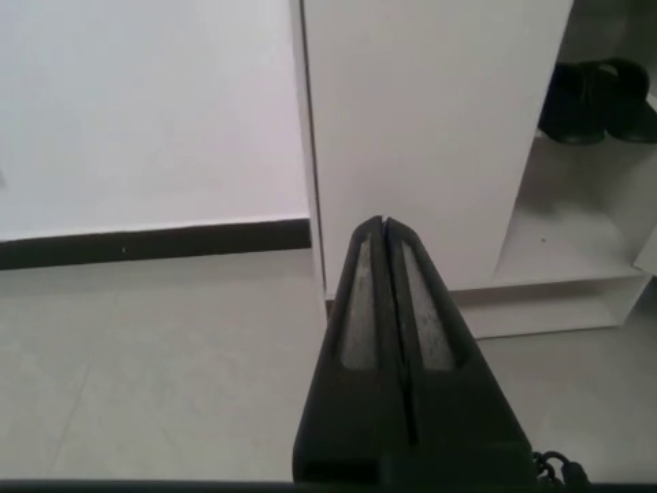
Input: Let me know the depth of the point at x=650, y=360. Measure in inches. Leave out the unit.
Output: 23.9
Input: Is the grey tiled floor at pixel x=117, y=358 more than 60 inches from where the picture was taken? Reply YES or NO.
Output: NO
Input: What's the depth to the point at x=648, y=308 in inches? Leave out the unit.
Output: 26.4
